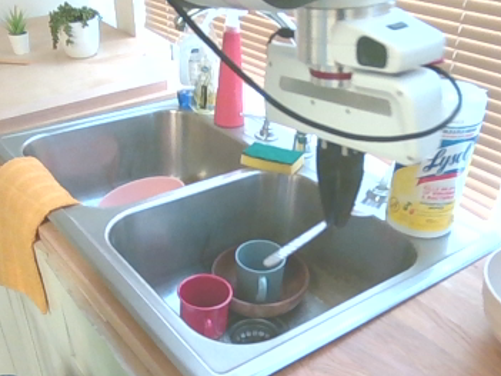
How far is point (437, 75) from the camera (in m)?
0.466
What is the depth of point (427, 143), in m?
0.482
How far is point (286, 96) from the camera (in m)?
0.577
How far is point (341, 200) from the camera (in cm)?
58.1
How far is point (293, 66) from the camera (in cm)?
55.2
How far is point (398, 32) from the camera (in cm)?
44.7
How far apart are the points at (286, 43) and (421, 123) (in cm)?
17.4
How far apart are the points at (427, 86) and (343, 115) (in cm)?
8.4
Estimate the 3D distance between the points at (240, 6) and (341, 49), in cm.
9.2
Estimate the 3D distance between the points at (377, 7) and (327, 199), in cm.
19.8
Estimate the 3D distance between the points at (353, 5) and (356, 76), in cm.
5.6
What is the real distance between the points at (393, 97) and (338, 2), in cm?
9.1
